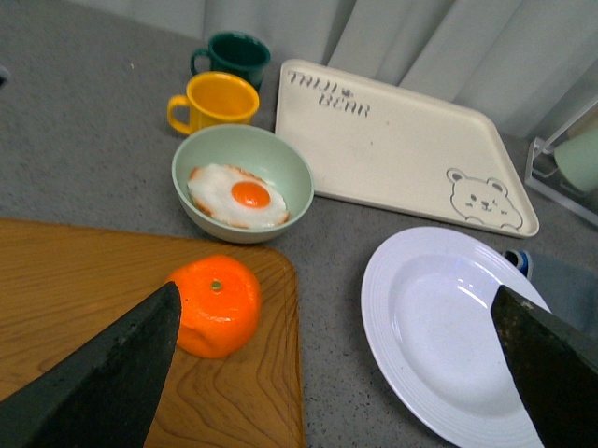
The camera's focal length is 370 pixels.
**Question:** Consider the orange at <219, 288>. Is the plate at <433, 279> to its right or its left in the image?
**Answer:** right

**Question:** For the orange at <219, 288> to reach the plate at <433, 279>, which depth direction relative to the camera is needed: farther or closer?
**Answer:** farther

